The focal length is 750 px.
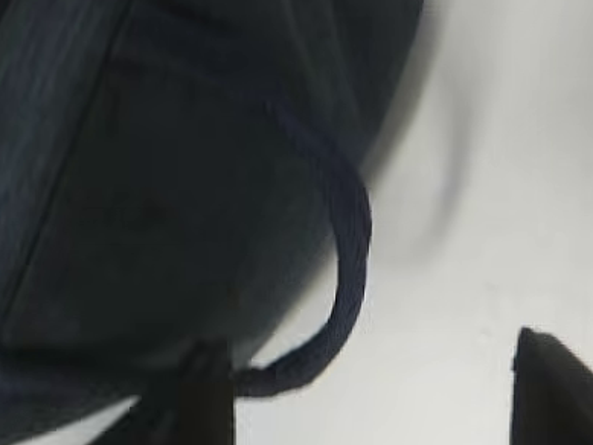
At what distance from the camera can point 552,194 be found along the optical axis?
333 millimetres

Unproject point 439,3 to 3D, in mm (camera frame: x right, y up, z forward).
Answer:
(68, 104, 354)

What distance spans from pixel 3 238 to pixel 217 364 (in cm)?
9.6

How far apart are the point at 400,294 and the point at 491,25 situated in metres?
0.136

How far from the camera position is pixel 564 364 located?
10.3cm

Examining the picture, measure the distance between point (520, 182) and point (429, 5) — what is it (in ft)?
0.315

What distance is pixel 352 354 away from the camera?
1.234ft

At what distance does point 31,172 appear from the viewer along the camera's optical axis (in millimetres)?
185

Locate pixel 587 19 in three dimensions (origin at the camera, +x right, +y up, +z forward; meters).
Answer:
(0.130, 0.091, 0.326)

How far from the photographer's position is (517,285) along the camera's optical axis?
0.341 meters

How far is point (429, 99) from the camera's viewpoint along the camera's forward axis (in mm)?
357

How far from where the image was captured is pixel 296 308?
1.257 feet

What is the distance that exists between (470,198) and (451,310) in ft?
0.179

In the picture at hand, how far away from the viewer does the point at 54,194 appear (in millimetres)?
185

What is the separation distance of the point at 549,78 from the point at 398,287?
0.122 metres

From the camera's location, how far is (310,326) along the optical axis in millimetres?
382

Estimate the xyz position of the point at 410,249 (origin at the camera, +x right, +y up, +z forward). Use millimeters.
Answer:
(56, -13, 362)

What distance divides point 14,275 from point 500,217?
0.226m
